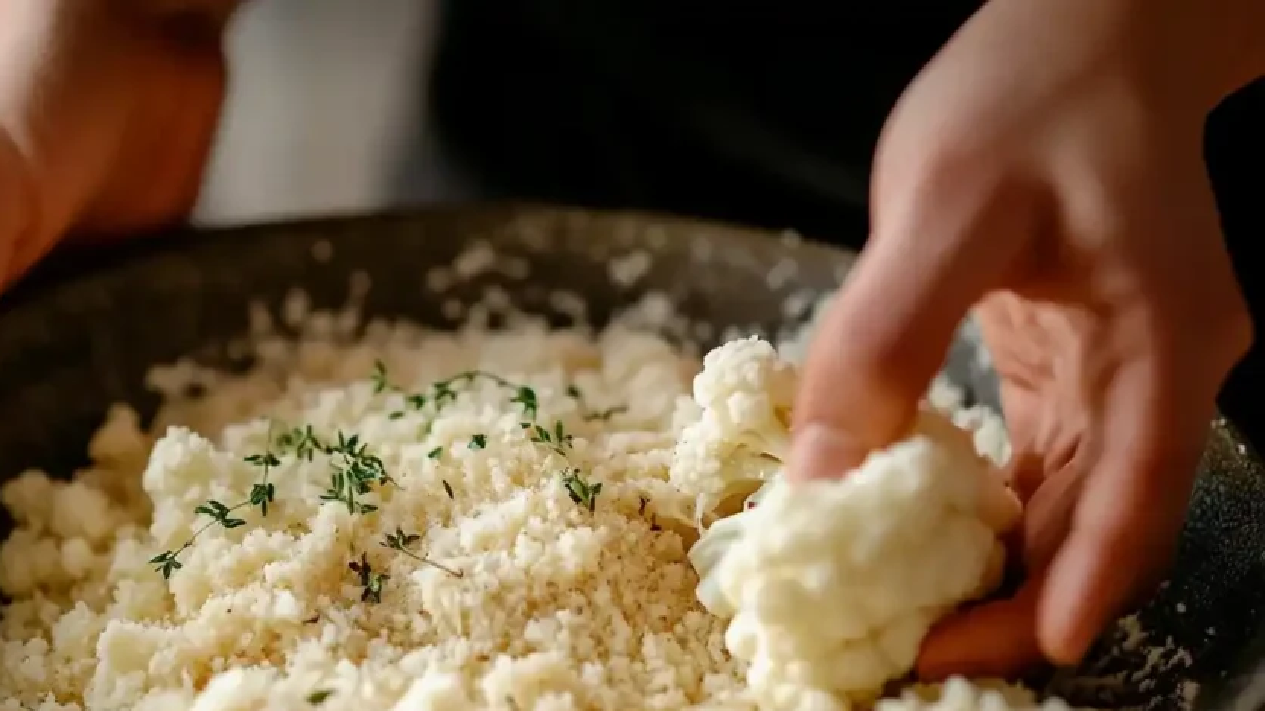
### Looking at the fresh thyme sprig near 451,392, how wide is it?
1.4 centimeters

